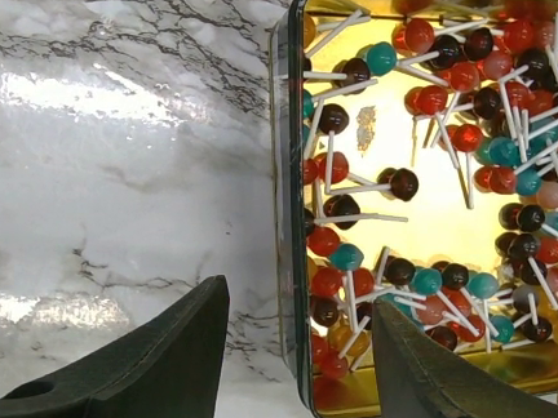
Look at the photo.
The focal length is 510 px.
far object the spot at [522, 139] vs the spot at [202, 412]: spot at [522, 139]
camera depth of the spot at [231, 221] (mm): 236
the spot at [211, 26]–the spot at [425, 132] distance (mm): 109
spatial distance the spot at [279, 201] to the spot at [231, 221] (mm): 24
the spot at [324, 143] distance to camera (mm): 232
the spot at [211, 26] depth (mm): 225
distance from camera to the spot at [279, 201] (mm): 235
